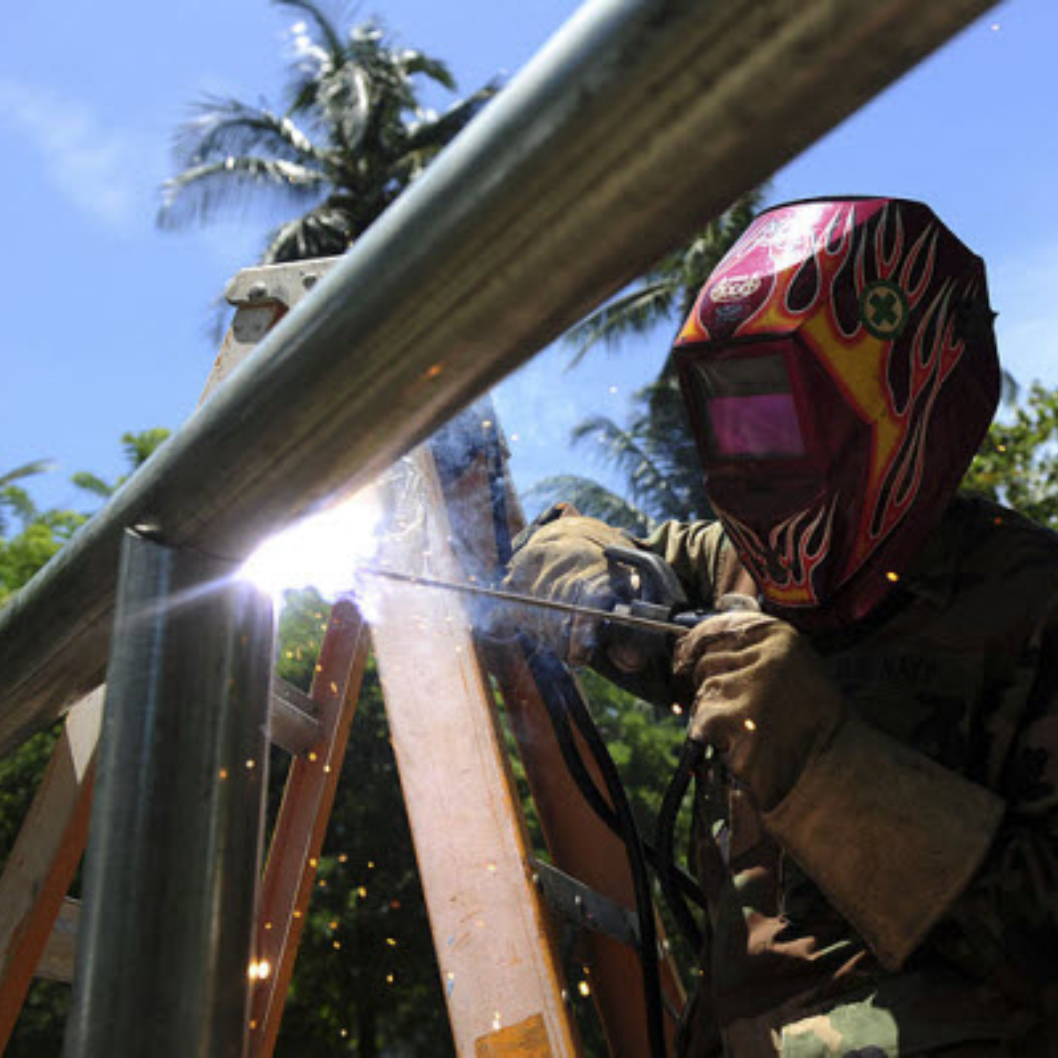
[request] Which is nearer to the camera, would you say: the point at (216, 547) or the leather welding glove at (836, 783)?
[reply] The point at (216, 547), I think.
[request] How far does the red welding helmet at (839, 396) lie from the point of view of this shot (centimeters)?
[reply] Somewhere near 117.6 centimeters.
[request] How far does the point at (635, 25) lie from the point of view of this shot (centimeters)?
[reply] Its depth is about 51.2 centimeters.
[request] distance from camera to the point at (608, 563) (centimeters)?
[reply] The depth is 125.3 centimeters.
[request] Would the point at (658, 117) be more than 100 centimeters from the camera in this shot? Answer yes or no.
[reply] No
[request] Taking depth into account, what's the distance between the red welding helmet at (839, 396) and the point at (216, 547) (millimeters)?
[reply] approx 633 millimeters
